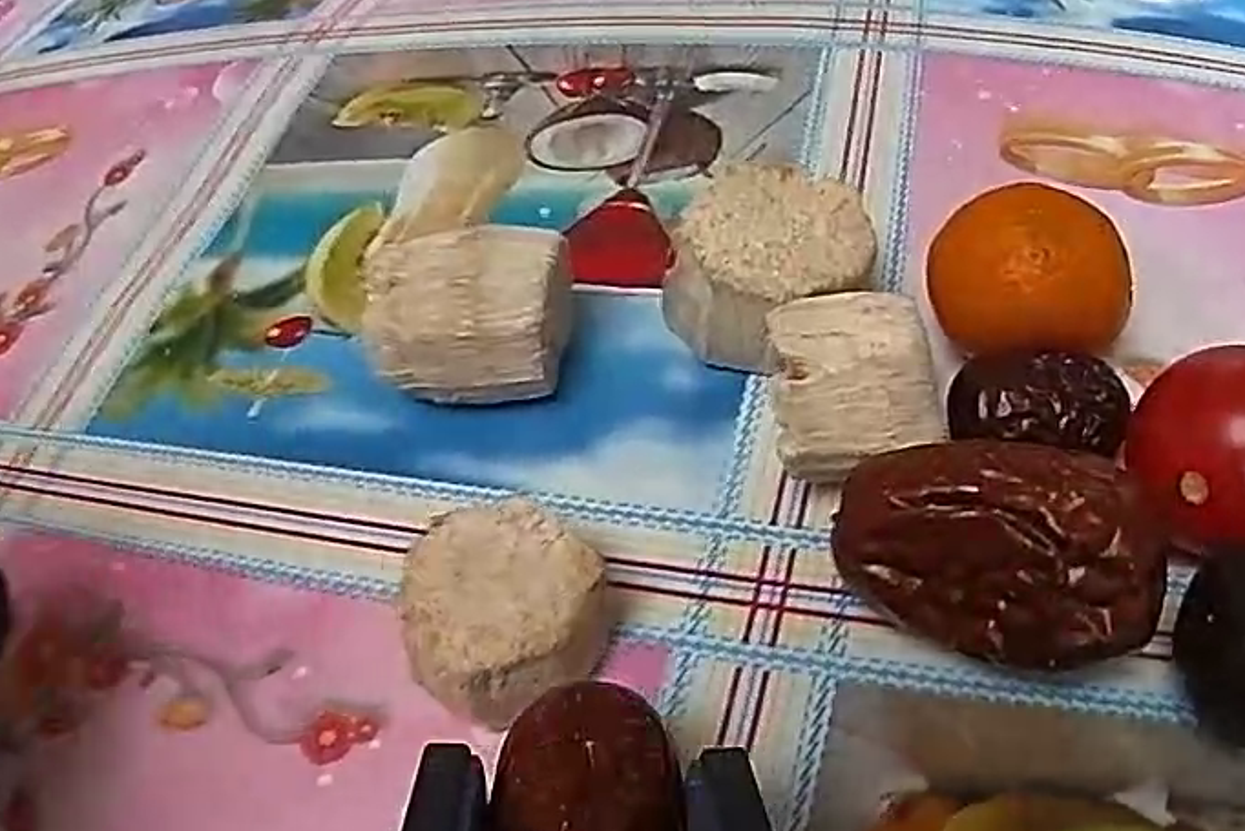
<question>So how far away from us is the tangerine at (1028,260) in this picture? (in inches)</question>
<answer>6.0</answer>
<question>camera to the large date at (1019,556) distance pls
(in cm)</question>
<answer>12.7</answer>
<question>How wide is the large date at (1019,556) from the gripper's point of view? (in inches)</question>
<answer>1.1</answer>
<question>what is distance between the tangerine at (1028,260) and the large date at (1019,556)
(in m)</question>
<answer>0.050</answer>
